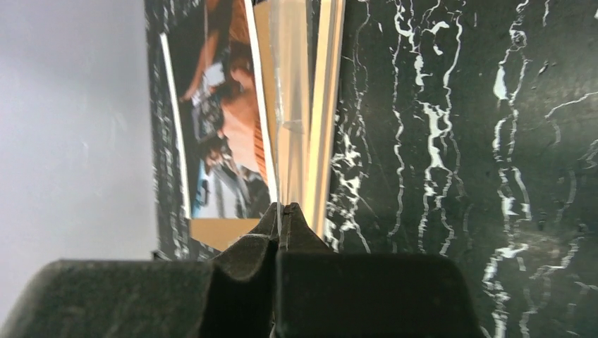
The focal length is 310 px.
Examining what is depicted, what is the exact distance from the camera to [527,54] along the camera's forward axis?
235 millimetres

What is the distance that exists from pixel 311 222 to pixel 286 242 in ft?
0.99

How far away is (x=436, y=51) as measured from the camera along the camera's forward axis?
0.28 metres

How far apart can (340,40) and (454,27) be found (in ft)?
0.41

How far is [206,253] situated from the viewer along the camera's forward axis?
0.62 meters

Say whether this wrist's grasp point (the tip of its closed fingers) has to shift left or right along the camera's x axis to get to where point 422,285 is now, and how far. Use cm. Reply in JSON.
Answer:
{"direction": "right", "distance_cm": 2.0}

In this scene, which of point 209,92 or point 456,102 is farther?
point 209,92

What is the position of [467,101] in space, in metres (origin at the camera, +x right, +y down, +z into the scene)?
(0.148, -0.063, 0.267)

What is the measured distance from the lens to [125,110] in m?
0.74

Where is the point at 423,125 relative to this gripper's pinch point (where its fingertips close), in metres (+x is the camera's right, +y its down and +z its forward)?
(0.128, -0.063, 0.147)

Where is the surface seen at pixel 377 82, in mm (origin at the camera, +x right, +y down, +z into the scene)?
(83, -96, 326)

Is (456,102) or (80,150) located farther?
(80,150)

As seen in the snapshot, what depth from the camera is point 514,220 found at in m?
0.25

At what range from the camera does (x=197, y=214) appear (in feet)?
2.06

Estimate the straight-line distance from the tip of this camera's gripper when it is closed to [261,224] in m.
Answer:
0.04

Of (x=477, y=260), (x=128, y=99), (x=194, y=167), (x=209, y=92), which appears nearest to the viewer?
(x=477, y=260)

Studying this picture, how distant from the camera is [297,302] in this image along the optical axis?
3.1 centimetres

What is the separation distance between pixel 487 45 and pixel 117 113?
0.76 m

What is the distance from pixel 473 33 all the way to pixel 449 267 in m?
0.29

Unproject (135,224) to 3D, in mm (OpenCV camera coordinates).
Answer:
(-420, 133, 776)

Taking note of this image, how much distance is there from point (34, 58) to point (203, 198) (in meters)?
0.45

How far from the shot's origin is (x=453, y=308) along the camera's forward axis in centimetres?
3.0

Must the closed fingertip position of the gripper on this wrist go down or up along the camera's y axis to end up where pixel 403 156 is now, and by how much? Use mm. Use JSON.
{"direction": "up", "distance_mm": 34}

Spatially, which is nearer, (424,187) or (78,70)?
(424,187)

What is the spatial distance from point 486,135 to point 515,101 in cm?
3.3

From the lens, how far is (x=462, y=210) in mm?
277

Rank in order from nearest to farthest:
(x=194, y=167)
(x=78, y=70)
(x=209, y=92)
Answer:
(x=209, y=92) → (x=194, y=167) → (x=78, y=70)
